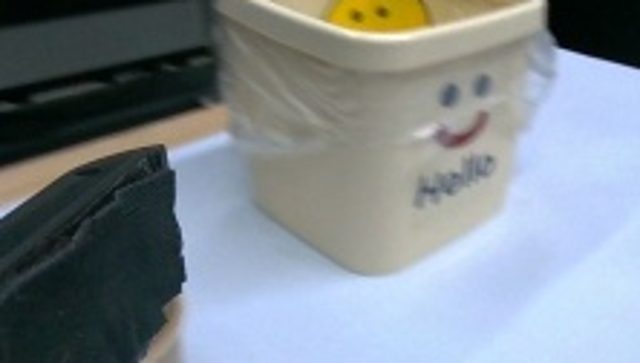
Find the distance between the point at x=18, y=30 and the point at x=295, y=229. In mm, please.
1716 mm
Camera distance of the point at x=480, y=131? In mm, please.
369 mm
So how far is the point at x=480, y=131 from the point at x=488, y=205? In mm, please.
68 mm
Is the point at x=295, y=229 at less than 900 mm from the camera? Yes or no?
Yes
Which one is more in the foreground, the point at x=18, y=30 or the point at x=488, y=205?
The point at x=488, y=205
